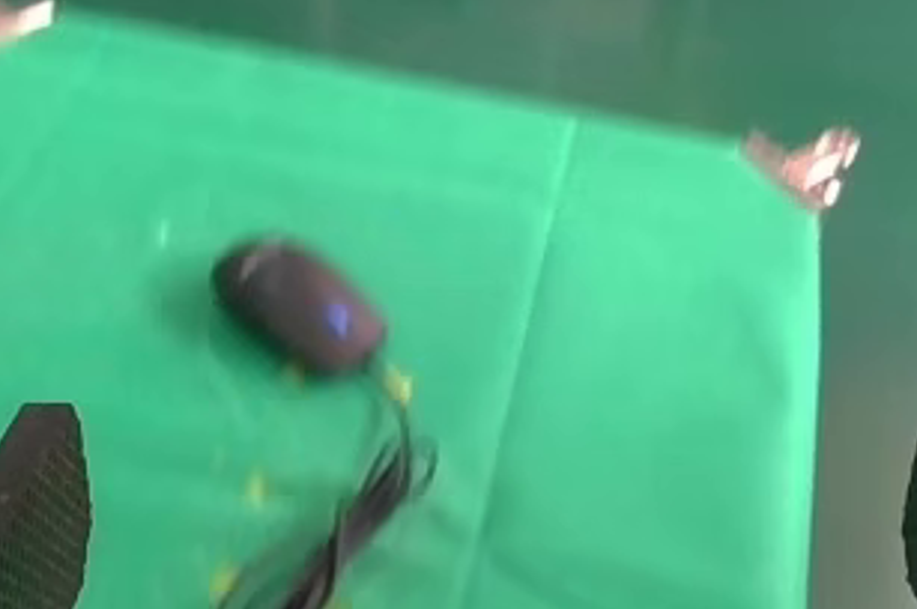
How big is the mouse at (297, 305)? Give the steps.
Physical span ≈ 9.4 cm
Opposite edges: (238, 246), (363, 370)
Span in pixels = √((363 − 238)² + (370 − 246)²) = 176 px
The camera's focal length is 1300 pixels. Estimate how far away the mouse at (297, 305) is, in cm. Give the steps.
Depth = focal length × physical span / span in pixels = 1300 × 9.4 / 176 = 69.4 cm
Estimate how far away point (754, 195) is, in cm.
76.9
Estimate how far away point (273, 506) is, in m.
0.610
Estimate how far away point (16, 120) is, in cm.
78.3
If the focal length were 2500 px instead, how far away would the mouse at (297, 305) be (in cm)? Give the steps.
Depth = focal length × physical span / span in pixels = 2500 × 9.4 / 176 = 133.5 cm
